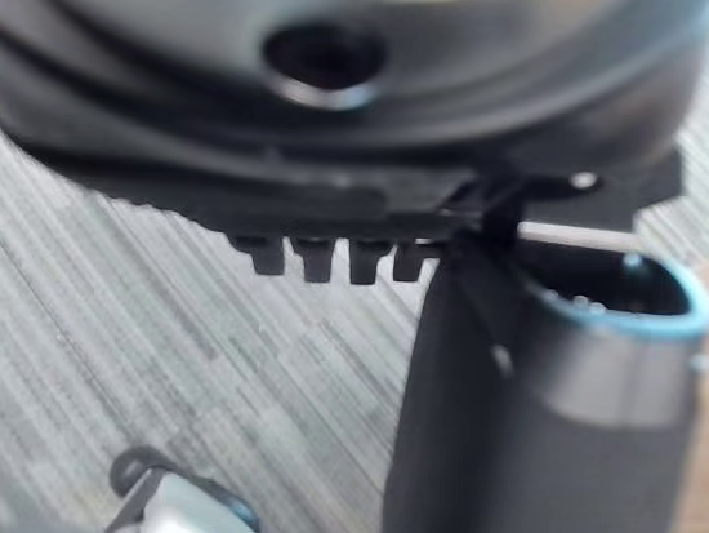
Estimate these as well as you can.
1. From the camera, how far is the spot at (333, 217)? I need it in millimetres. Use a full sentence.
The camera is separated from the spot at (333, 217) by 70 millimetres.
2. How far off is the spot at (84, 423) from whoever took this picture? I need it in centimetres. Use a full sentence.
Along the camera's viewing axis, the spot at (84, 423) is 44.3 centimetres out.
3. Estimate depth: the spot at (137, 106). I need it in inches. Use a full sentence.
From the lens, the spot at (137, 106) is about 1.8 inches away.
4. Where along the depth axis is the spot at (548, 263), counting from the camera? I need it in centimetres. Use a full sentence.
Seen from the camera, the spot at (548, 263) lies at a depth of 5.5 centimetres.
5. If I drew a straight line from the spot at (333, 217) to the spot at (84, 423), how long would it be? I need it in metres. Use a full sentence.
The direct distance between the spot at (333, 217) and the spot at (84, 423) works out to 0.522 metres.
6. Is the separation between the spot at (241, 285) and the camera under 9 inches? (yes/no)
No
